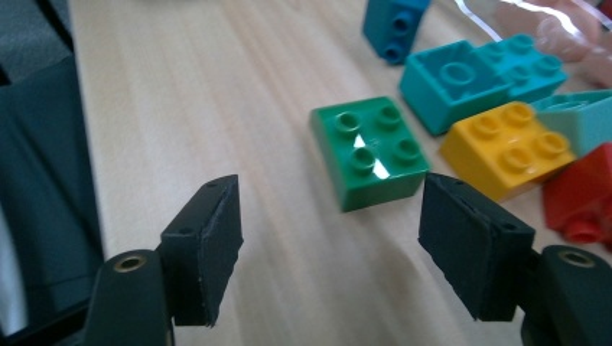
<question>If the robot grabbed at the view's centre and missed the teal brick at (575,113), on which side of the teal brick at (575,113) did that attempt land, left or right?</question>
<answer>left</answer>
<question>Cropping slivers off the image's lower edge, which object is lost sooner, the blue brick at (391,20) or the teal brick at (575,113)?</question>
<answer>the teal brick</answer>
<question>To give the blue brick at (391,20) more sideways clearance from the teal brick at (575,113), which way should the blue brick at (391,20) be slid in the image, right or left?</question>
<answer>left</answer>
